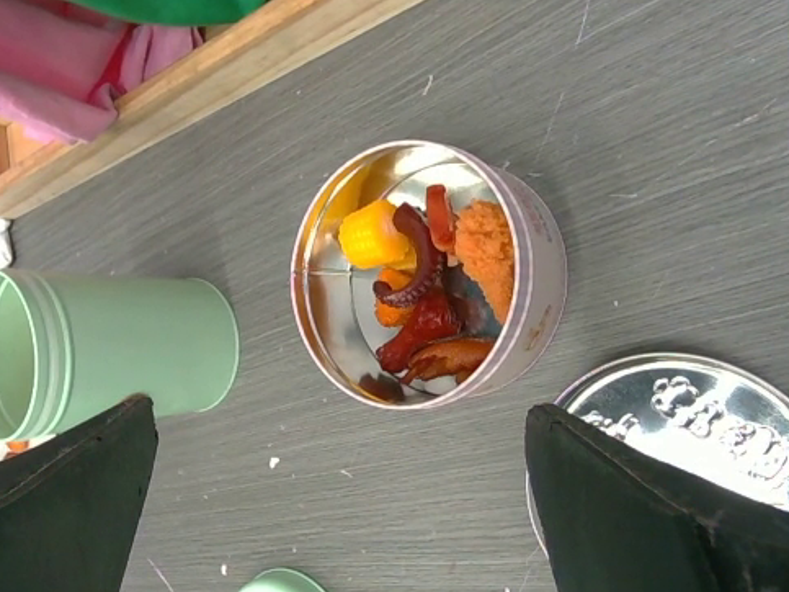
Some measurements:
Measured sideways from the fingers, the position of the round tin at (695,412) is 16.6 centimetres to the right.
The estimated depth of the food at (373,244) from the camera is 36.5 centimetres.
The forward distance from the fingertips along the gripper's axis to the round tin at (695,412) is 8.3 centimetres.
